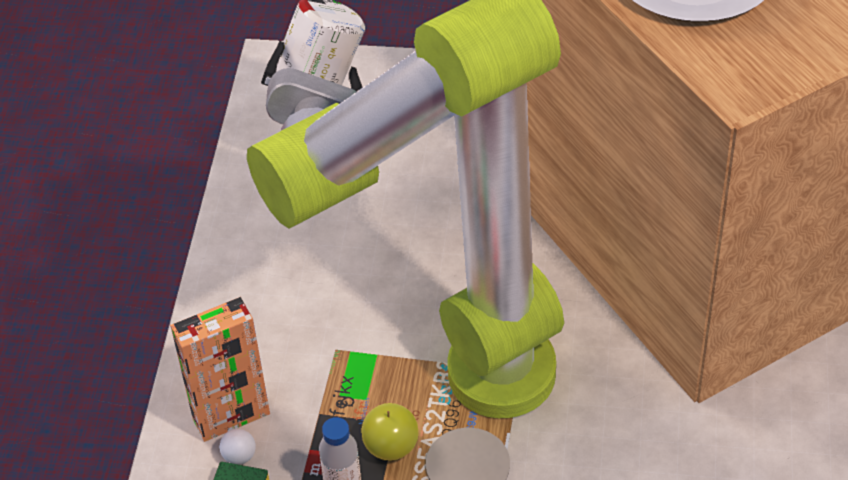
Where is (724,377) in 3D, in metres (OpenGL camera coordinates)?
(0.365, -0.167, -2.166)

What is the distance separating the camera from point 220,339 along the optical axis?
2041 mm

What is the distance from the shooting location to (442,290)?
2305 mm

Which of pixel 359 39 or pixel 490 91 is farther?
pixel 359 39

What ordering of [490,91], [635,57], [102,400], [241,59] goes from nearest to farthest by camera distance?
[490,91], [635,57], [241,59], [102,400]

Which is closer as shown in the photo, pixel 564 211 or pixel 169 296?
pixel 564 211

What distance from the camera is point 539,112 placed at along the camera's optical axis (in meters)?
2.213

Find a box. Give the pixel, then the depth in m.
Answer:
[221, 368], 2.079 m

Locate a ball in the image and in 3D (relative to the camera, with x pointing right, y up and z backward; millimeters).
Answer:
[237,446], at (-221, -245, -2113)

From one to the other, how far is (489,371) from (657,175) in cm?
30.6

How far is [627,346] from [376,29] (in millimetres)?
1859

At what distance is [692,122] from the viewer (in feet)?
6.156

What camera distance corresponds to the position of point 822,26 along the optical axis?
1.902m

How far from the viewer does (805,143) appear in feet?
6.230

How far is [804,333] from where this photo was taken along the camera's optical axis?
2.204 m

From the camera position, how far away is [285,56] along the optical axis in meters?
2.236

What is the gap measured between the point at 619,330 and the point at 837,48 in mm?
524

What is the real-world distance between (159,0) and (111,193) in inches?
23.12

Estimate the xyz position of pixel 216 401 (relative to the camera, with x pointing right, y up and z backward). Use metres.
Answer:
(-0.247, -0.192, -2.119)
